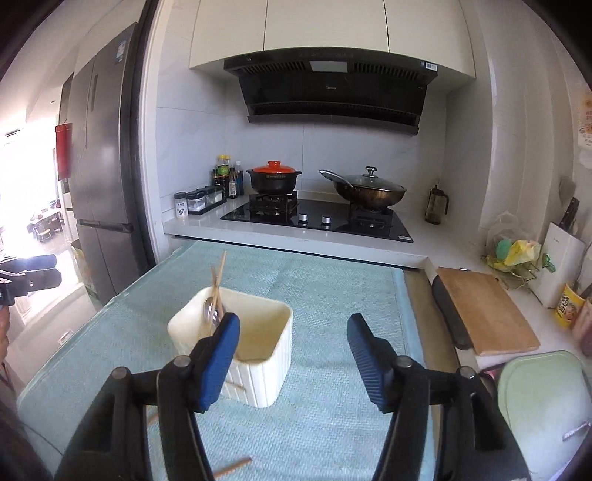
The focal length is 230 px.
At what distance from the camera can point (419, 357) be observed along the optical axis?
1.243 feet

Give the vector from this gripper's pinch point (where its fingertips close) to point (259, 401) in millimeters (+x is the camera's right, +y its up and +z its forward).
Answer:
(-49, -178, 155)

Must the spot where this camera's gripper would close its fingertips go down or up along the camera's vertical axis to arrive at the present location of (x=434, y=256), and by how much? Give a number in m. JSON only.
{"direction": "up", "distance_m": 0.035}

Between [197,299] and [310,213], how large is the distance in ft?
2.382

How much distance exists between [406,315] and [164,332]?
56.6cm

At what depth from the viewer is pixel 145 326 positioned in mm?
426

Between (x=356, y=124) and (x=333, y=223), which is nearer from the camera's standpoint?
(x=333, y=223)

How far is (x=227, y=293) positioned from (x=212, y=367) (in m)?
0.306

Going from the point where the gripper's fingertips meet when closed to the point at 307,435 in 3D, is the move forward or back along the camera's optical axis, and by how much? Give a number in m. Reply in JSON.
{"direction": "forward", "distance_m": 0.127}

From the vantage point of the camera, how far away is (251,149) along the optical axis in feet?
3.976

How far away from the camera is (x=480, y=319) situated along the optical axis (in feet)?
1.131

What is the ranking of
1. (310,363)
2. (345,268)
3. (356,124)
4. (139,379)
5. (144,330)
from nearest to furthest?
(139,379), (310,363), (144,330), (345,268), (356,124)

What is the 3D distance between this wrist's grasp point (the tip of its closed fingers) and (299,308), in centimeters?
40.5

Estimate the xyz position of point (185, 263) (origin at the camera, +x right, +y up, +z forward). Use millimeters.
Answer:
(-349, -26, 685)

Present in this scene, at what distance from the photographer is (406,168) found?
104.6 centimetres

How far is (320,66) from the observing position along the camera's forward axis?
712 millimetres

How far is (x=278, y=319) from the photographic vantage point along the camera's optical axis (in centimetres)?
34.9

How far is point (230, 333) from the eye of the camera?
0.102 m

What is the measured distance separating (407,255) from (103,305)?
2135 millimetres

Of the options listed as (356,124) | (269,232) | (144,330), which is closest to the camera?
(144,330)

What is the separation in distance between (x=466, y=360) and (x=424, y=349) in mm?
107

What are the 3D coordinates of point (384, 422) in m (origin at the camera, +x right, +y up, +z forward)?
(0.145, -0.262, 0.266)

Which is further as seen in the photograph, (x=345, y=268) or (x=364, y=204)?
(x=364, y=204)

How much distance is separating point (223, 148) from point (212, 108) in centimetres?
27.3

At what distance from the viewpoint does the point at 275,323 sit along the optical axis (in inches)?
13.89

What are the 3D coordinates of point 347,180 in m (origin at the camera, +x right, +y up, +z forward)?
(0.213, 0.291, 0.825)

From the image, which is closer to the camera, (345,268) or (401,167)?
(345,268)
